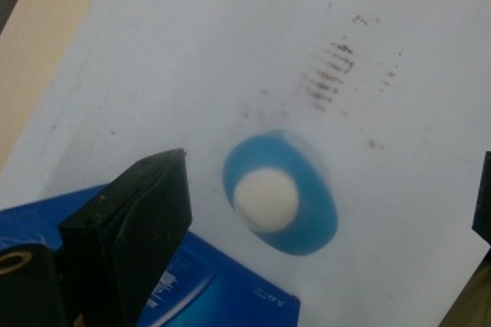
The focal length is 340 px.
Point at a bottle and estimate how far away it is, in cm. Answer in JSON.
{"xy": [282, 204], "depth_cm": 17.0}
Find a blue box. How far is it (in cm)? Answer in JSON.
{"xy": [201, 288], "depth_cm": 29.0}
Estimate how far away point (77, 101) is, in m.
0.373
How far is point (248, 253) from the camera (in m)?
0.369
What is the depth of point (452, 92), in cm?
34.9
